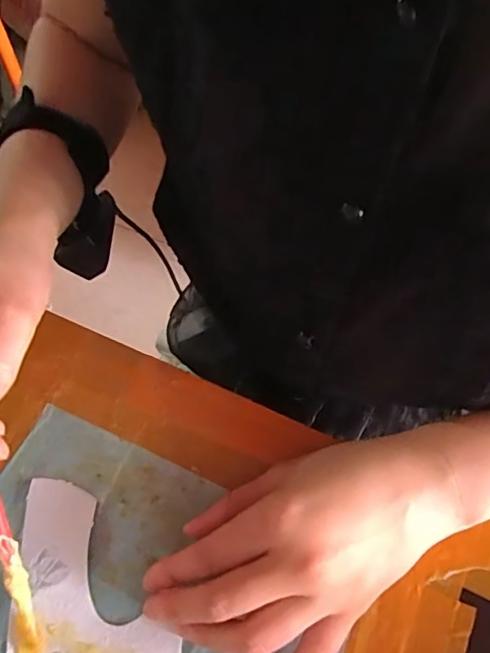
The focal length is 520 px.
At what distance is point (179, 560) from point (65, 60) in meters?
0.315

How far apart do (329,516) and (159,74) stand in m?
0.210

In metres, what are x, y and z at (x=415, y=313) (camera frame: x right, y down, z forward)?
(0.075, -0.003, 0.237)

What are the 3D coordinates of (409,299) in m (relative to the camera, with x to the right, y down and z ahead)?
(0.071, -0.010, 0.233)

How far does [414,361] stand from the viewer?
0.258 meters

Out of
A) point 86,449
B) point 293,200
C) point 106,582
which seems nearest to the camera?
point 293,200

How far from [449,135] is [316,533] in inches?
6.18

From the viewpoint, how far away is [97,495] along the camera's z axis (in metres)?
0.276

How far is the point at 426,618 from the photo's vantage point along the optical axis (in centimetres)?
24.4

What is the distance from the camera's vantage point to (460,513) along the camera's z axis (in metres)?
0.243

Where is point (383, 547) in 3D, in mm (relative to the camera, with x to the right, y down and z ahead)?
(62, 101, 229)

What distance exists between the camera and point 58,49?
35.7 cm

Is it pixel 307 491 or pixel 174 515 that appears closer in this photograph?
pixel 307 491

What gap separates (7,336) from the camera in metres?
0.216

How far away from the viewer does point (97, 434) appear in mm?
297

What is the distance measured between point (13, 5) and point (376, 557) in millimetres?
1783

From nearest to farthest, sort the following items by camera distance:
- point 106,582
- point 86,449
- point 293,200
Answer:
point 293,200 < point 106,582 < point 86,449

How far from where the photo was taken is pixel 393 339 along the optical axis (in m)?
0.253

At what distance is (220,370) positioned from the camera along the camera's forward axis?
41.7 centimetres

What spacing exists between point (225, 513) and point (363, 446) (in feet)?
0.249

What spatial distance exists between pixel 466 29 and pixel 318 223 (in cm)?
8.6

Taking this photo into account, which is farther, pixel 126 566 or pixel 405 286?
pixel 126 566
